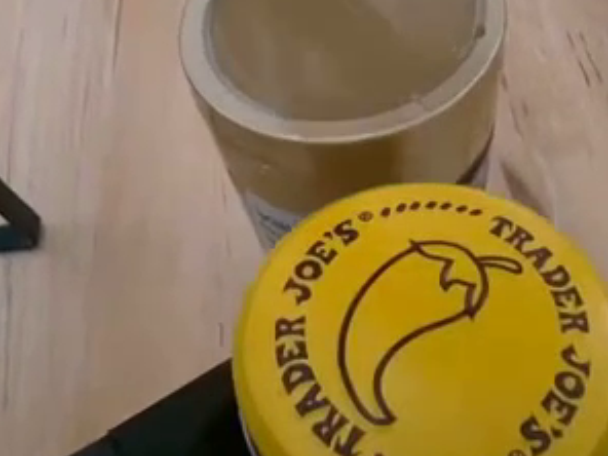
In this photo, of the spot at pixel (x=56, y=315) and the yellow-topped jar @ (x=430, y=370), the more distant one is the spot at pixel (x=56, y=315).
Comparing the spot at pixel (x=118, y=1) and the spot at pixel (x=46, y=391), the smaller distance from the camera belongs to the spot at pixel (x=46, y=391).
The image puts the spot at pixel (x=526, y=411) at a depth of 70 mm.
The distance between the lens and the spot at pixel (x=44, y=387) is 218 mm.
The scene depth at the spot at pixel (x=261, y=438) is 72 mm.
The distance between the lens and the spot at pixel (x=473, y=270) is 81 mm.
